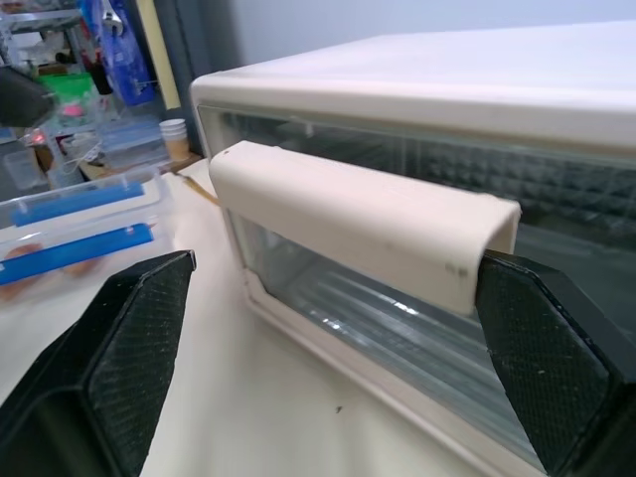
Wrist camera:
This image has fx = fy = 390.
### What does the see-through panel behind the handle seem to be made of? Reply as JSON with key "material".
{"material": "glass"}

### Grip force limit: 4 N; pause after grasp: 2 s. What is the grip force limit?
The grip force limit is 4 N.

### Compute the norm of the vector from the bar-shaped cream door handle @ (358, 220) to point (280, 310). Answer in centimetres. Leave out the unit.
17.1

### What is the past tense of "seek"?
Sought

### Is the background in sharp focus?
No, the background at the left looks blurry.

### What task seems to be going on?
The gripper seems to be reaching for the handle of an appliance door to open or close it.

